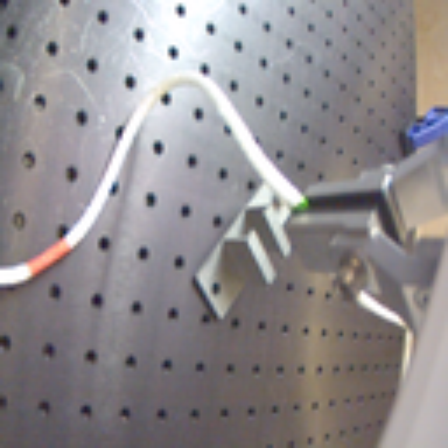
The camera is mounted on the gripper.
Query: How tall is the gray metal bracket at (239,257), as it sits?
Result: 0.029 m.
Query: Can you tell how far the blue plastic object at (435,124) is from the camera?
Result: 0.387 m.
